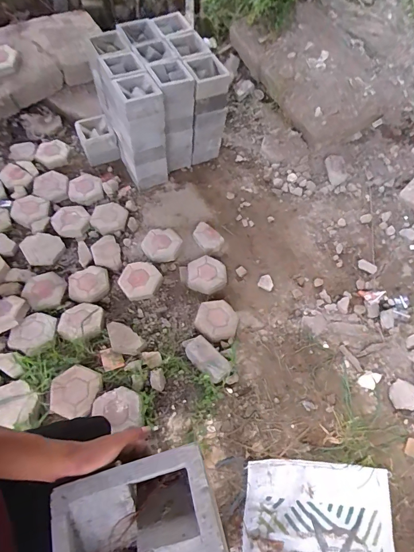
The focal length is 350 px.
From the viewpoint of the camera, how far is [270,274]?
6.288ft

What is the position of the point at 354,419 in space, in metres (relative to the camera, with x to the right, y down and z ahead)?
(0.609, 0.590, 1.431)

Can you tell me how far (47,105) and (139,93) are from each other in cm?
83.6

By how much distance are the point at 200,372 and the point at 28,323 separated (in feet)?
2.665

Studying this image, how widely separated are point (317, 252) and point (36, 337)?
5.004ft

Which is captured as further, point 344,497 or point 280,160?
point 280,160

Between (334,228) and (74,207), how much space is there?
1.518 metres

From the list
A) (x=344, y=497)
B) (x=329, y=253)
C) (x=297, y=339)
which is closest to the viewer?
(x=344, y=497)

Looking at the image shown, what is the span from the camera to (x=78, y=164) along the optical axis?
6.999 feet

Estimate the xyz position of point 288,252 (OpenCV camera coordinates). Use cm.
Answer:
(47.2, -13.5, 201.7)

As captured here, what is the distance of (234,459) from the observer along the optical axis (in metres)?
1.362

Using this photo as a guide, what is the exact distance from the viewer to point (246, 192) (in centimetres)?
219.5

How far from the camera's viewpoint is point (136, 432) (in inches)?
19.16

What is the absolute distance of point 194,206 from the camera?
6.877 feet

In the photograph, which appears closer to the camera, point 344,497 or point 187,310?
point 344,497

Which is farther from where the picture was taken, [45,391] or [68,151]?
[68,151]

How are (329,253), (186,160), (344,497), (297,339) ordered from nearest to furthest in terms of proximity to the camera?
1. (344,497)
2. (297,339)
3. (329,253)
4. (186,160)

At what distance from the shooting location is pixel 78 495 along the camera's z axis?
441mm

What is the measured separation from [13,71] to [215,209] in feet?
4.597

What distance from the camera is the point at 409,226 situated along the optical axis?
207.1 cm

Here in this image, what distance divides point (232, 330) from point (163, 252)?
550mm

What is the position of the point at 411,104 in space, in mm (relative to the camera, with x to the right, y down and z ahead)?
(1384, -1163, 2349)

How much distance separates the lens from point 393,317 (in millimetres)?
1762
